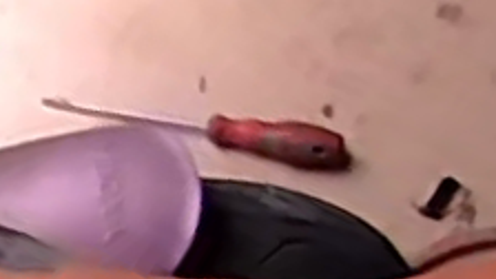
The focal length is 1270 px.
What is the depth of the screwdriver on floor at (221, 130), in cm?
99.0
